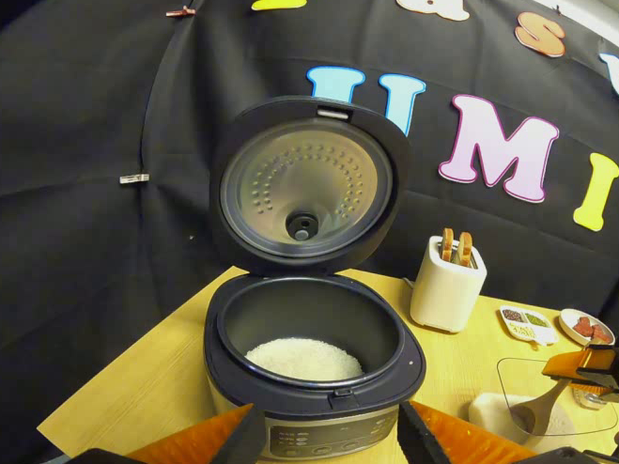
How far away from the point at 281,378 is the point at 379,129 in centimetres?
28.7

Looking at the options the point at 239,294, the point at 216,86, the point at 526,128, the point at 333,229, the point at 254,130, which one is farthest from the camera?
the point at 216,86

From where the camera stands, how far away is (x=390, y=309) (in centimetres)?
34.5

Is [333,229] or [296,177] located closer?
[296,177]

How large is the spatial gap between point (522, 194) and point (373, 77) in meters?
0.583

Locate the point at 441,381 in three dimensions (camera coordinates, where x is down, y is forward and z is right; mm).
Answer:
(278, 406, 218)

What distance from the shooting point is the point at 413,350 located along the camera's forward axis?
0.279 m

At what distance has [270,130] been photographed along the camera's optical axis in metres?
0.285

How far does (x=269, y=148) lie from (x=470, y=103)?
0.720 metres

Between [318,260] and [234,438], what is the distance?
0.312 meters

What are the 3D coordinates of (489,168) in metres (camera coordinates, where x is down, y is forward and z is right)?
(-0.227, 0.739, 0.507)

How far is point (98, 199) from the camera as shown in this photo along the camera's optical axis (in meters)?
0.707

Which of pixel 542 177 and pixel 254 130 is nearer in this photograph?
pixel 254 130

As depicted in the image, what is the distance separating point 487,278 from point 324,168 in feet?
2.421

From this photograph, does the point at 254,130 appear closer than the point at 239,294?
Yes

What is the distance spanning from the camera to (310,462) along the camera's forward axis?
24.3 centimetres

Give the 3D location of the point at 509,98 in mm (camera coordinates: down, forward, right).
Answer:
(-490, 674, 575)

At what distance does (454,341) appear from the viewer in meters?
0.528

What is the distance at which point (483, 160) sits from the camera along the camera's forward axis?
73.7 cm

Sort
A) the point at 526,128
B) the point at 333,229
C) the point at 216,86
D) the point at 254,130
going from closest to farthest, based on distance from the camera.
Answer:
the point at 254,130 < the point at 333,229 < the point at 526,128 < the point at 216,86

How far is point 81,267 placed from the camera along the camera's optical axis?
0.667m

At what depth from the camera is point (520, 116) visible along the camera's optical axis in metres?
0.677

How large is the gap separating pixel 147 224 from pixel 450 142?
960 mm
